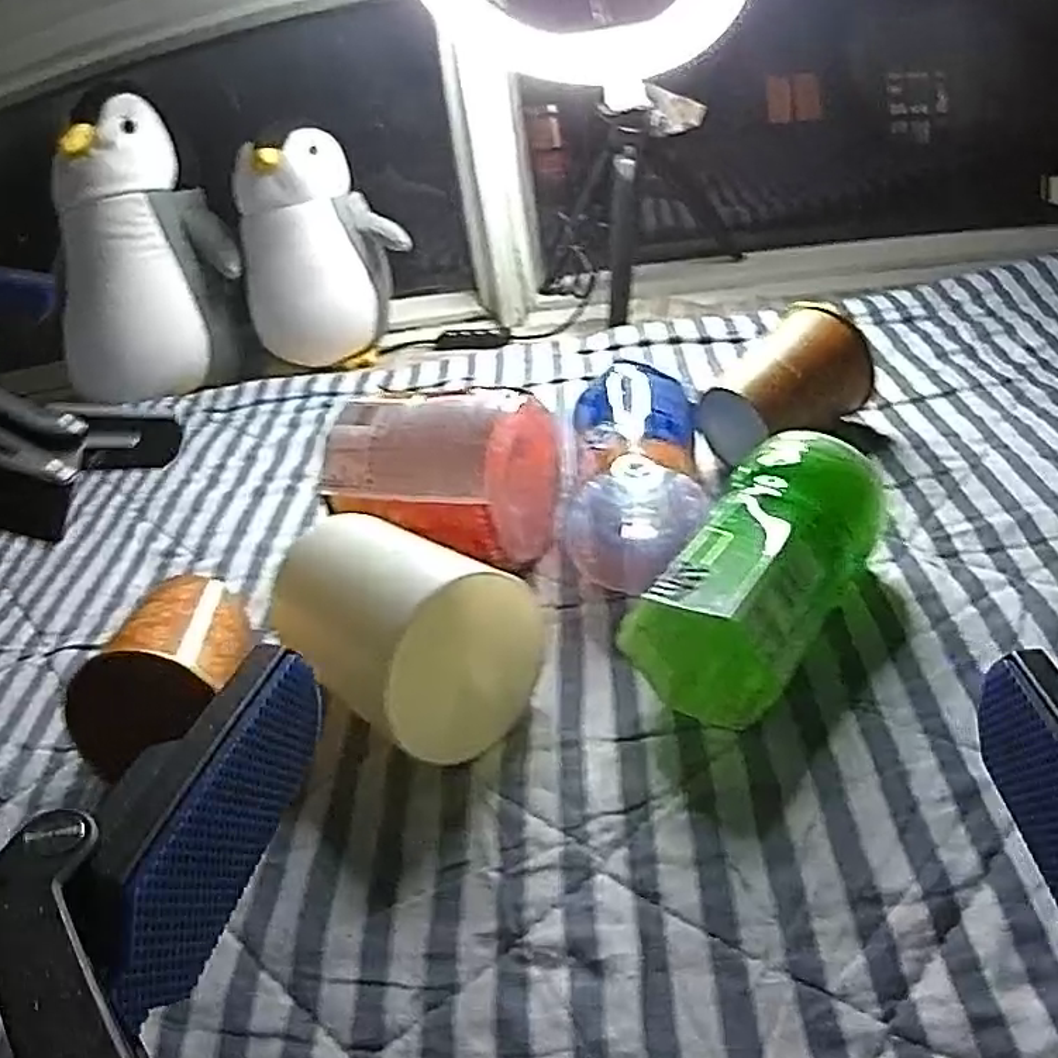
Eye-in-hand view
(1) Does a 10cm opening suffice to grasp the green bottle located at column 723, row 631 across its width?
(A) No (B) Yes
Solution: B
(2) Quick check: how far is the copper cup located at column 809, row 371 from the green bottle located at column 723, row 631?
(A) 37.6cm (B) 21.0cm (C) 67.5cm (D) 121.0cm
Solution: B
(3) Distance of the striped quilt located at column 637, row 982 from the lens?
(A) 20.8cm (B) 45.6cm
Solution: A
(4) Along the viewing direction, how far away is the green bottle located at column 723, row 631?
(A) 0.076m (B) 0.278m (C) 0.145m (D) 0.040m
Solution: B
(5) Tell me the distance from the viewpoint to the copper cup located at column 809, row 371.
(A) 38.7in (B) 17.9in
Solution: B
